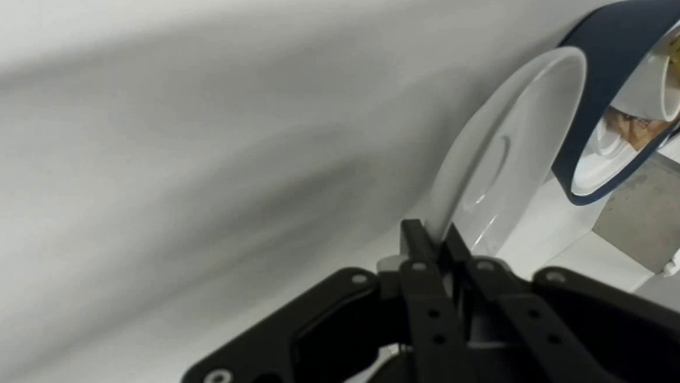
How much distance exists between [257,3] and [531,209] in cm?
41.0

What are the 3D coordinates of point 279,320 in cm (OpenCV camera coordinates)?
(-1.4, 3.1, 10.2)

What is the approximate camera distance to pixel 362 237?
1.057 feet

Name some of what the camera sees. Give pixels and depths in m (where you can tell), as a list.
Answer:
- brown scrap (636,127): 0.356 m
- white cup (647,92): 0.296 m
- plate (516,157)

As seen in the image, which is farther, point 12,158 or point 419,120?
point 419,120

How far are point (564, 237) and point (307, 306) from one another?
0.63 meters

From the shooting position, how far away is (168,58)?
170mm

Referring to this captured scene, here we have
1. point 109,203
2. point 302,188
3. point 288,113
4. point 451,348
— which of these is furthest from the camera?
point 302,188

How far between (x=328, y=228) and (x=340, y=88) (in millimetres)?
103

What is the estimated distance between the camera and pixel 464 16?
0.24 metres

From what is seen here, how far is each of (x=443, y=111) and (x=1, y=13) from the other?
23.0cm

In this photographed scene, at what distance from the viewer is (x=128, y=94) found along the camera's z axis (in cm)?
17.0

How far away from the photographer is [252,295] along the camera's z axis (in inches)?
11.29

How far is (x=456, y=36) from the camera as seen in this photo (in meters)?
0.25

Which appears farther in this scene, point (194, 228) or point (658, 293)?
point (658, 293)

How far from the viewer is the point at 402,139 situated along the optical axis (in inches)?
10.98

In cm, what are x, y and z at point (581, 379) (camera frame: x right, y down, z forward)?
(4.2, 3.3, 7.4)

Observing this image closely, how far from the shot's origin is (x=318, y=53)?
20.6 centimetres
